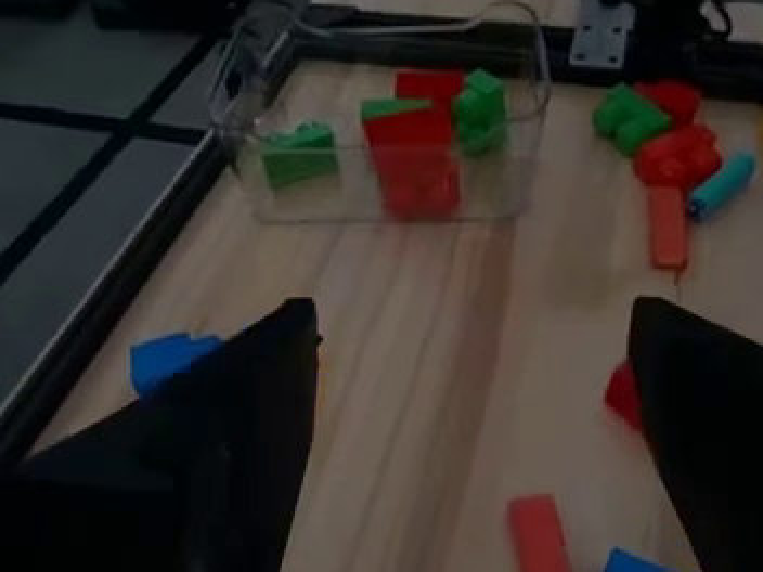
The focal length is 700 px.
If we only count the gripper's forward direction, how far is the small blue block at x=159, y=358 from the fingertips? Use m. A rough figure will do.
About 0.29m

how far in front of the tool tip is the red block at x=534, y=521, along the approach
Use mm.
About 202mm

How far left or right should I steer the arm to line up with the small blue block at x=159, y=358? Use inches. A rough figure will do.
Left: 7in

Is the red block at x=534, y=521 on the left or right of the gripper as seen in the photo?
Right

